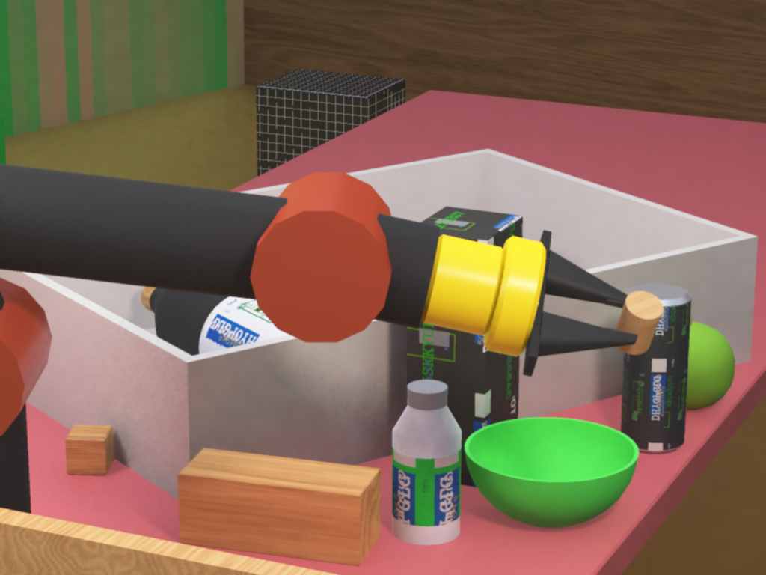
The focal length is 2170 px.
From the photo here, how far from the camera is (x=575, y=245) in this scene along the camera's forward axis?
2.180 meters

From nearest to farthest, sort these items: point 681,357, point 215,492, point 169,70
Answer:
point 215,492 → point 681,357 → point 169,70

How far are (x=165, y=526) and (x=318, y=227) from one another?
1.213 feet

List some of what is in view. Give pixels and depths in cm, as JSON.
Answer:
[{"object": "bowl", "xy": [550, 460], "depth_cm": 172.1}, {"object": "can", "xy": [659, 377], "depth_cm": 176.8}]

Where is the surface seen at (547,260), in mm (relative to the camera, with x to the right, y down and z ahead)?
(111, -18, 1457)

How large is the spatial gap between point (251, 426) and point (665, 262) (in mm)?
435

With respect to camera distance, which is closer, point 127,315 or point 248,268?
point 248,268

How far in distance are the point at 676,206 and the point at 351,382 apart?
2.880 ft

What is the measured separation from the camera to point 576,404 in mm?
1898

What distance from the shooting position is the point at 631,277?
189.8 centimetres

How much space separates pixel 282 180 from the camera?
2.629 metres

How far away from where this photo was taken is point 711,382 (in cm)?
185.4

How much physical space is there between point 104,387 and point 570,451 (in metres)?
0.383

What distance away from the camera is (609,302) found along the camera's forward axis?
145.1cm

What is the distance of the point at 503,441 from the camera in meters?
1.714

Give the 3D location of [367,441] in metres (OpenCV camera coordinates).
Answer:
(-0.013, 0.125, 1.771)

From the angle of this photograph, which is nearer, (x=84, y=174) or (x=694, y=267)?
(x=84, y=174)

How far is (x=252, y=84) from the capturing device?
6198mm
